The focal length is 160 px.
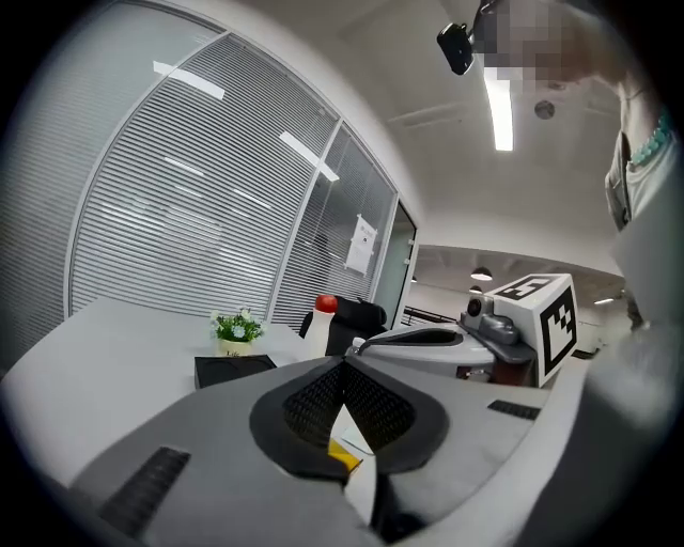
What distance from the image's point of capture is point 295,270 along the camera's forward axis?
102.4 centimetres

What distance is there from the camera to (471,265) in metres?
3.410

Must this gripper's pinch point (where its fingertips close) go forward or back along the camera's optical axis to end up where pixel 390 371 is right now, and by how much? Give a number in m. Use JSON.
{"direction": "back", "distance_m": 0.027}

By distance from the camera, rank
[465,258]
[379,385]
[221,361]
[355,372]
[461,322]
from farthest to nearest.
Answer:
[465,258] → [221,361] → [461,322] → [355,372] → [379,385]

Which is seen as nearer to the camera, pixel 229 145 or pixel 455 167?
pixel 229 145

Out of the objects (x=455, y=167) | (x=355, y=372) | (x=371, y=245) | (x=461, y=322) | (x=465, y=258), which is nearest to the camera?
(x=355, y=372)

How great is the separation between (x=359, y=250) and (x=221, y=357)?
1.292 meters

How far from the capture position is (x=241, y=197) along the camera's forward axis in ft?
2.324

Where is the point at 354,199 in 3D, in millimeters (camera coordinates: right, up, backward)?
(91, 654, -1327)

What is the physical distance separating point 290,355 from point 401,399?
2.236 ft

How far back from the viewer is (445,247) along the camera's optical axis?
235.9cm

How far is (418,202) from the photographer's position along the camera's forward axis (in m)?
2.319

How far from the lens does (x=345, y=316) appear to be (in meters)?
0.944

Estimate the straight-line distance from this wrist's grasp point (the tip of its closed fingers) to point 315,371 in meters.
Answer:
0.035

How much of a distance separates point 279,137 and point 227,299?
39.18 inches

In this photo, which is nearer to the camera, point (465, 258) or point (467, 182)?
point (467, 182)

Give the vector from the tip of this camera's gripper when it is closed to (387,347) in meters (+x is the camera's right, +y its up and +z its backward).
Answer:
(0.028, -0.008, -0.014)

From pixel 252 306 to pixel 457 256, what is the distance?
13.677 ft

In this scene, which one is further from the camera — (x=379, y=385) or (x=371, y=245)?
(x=371, y=245)

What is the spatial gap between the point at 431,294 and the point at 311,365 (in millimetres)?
5505

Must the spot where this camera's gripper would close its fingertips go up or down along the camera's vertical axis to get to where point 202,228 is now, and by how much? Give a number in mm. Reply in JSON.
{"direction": "up", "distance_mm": 273}

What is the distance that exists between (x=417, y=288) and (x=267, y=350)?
5.264 m

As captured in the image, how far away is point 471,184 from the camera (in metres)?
2.202

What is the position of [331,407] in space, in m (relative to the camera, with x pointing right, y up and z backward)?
(-0.008, -0.084, -0.084)

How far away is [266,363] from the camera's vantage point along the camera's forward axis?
15.24 inches

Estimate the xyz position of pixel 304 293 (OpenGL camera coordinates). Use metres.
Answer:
(-0.277, -0.133, -1.096)

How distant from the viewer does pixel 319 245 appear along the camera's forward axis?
113.4cm
